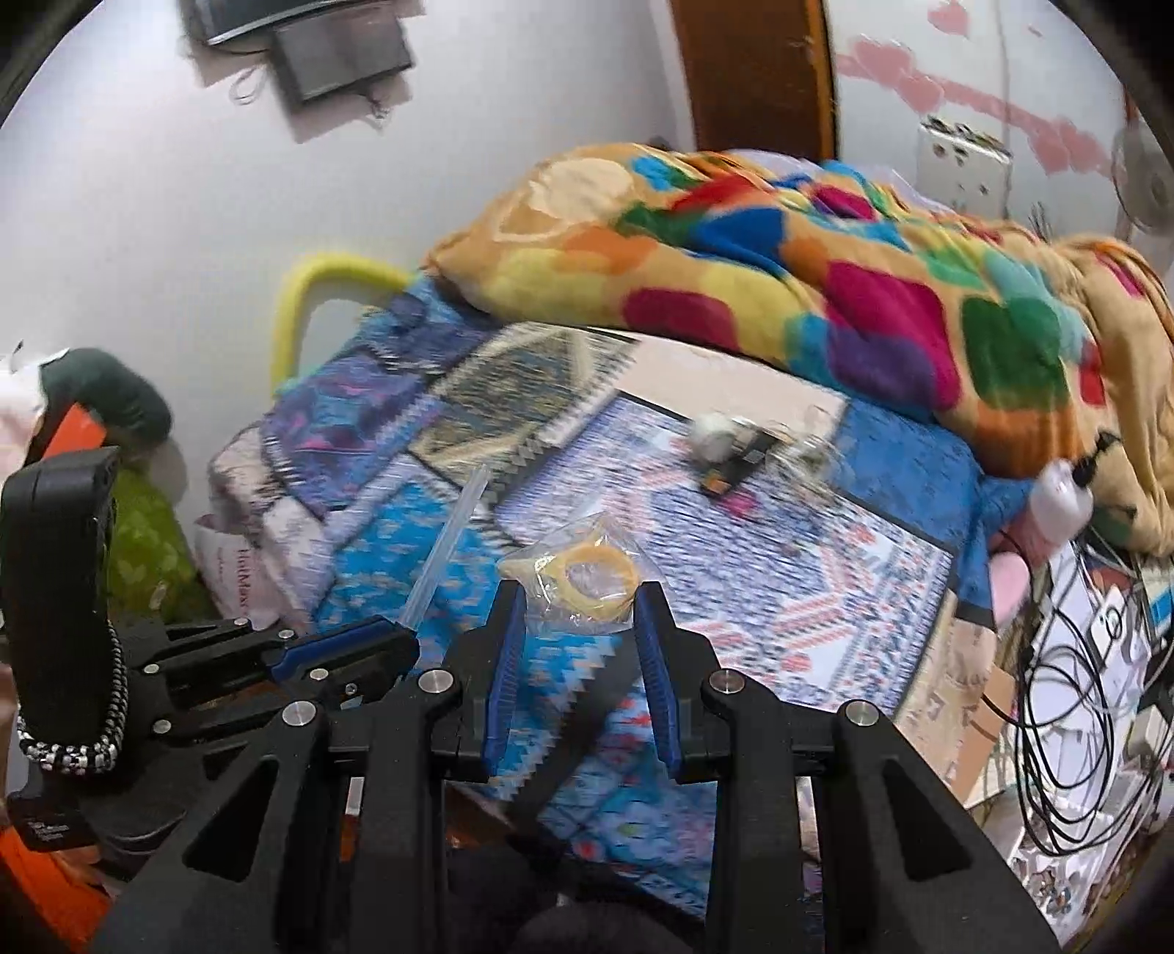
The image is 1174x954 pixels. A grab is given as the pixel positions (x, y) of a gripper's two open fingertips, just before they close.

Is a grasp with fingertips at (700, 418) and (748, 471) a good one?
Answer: Yes

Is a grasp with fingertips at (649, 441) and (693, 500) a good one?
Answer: No

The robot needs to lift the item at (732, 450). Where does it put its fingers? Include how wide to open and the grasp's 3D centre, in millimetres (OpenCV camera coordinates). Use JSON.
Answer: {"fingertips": [[692, 468], [742, 437]], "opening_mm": 52, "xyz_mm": [113, -26, 342]}

